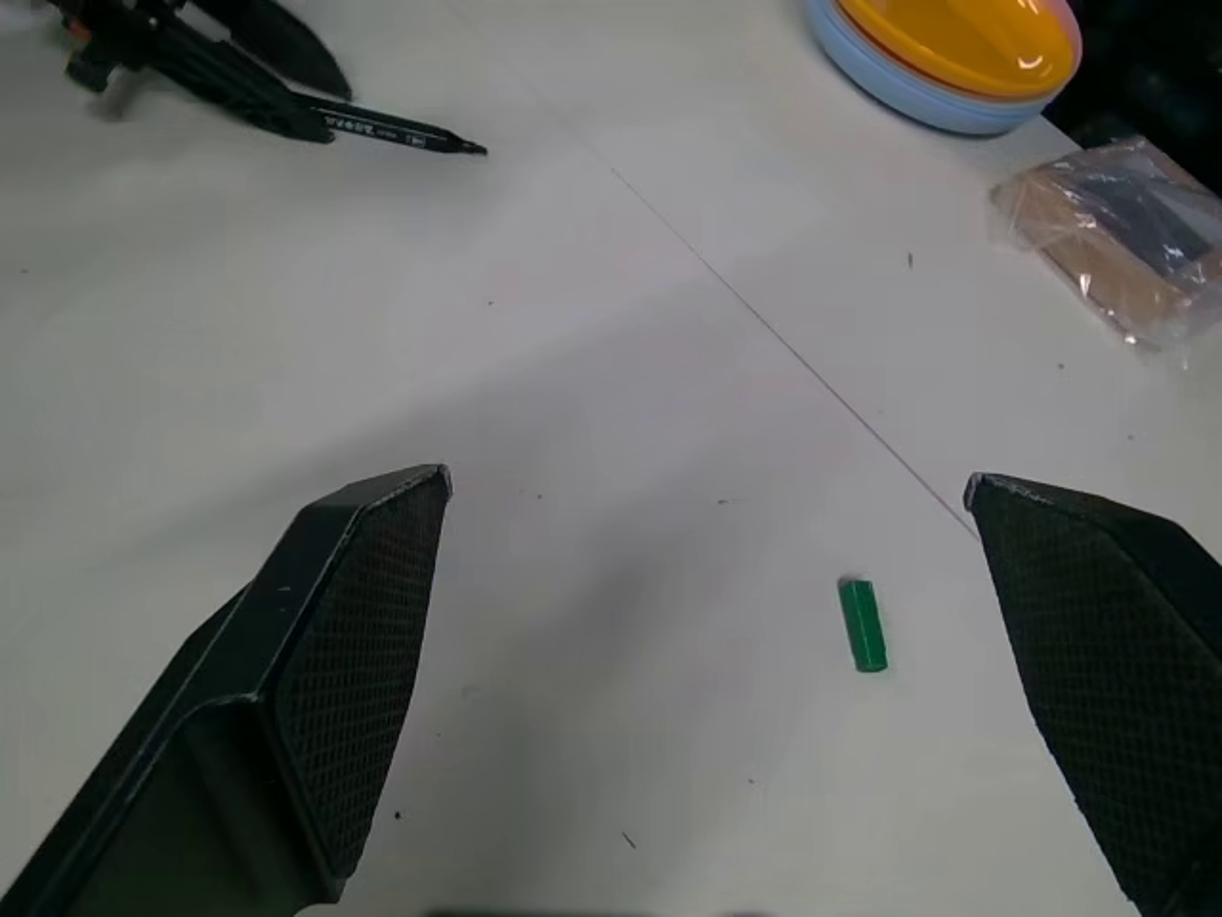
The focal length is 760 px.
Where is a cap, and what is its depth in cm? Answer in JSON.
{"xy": [862, 623], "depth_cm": 27.8}
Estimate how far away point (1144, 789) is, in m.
0.068
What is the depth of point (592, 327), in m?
0.336
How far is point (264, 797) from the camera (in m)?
0.061
